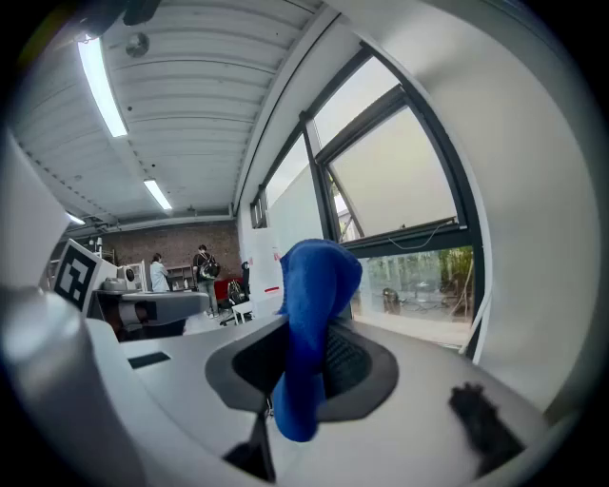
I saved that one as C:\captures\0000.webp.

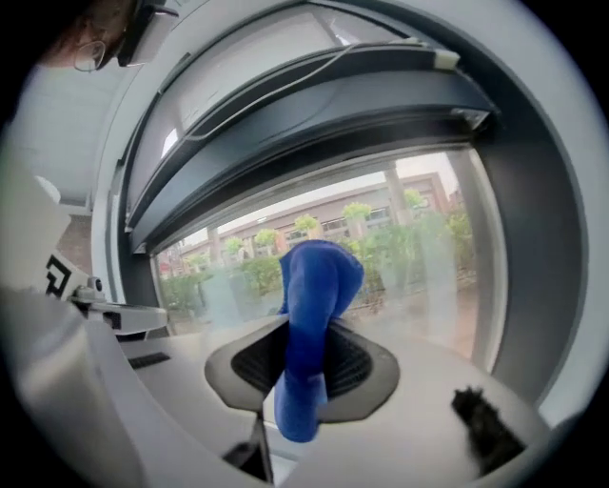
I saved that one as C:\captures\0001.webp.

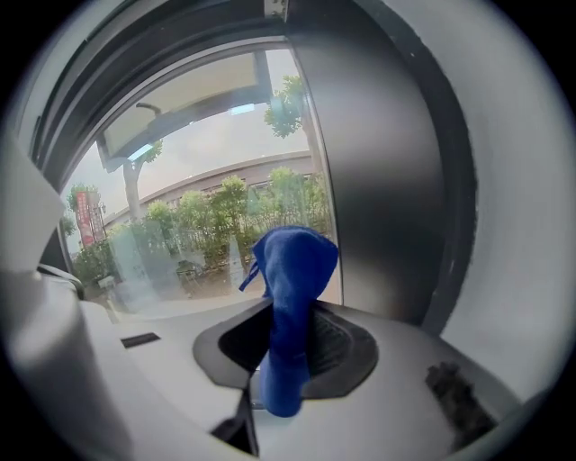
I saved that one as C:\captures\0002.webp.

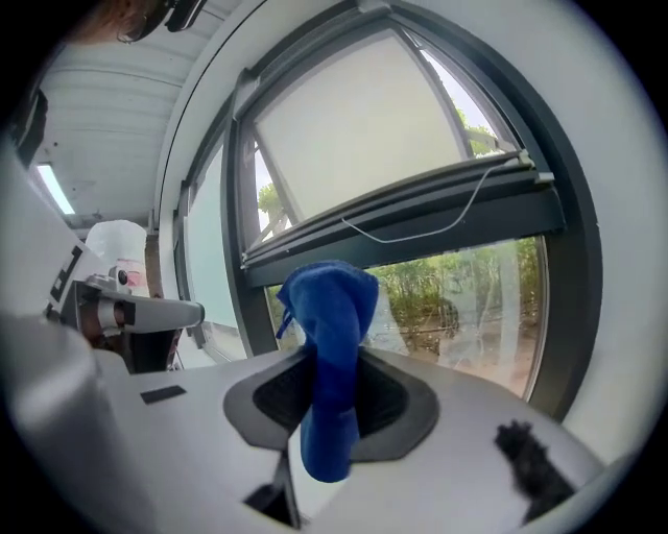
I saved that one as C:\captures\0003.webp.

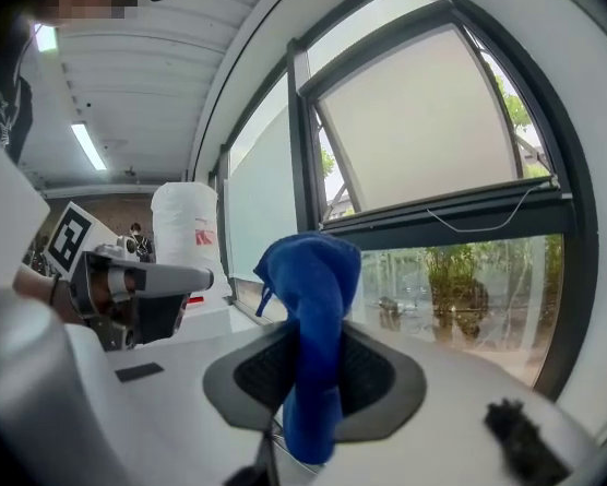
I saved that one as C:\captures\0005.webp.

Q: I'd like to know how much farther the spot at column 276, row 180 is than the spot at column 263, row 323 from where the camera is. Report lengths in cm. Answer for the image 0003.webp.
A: 11.2 cm
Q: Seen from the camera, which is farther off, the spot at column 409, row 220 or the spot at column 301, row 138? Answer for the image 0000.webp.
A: the spot at column 301, row 138
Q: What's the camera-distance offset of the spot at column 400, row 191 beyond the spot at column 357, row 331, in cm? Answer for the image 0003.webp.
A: 16.2 cm
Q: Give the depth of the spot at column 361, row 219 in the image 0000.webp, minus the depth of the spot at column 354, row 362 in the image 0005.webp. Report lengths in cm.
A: 110.2 cm
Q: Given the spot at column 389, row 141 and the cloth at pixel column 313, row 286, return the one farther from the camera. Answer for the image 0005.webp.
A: the spot at column 389, row 141
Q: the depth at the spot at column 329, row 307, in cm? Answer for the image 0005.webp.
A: 8.2 cm
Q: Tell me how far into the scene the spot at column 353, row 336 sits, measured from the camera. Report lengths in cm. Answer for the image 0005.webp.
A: 7.2 cm
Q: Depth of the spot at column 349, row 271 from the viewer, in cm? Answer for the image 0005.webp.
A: 9.7 cm
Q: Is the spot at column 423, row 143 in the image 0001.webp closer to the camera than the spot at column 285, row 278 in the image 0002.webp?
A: no
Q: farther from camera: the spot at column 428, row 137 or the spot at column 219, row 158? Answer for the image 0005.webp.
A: the spot at column 219, row 158
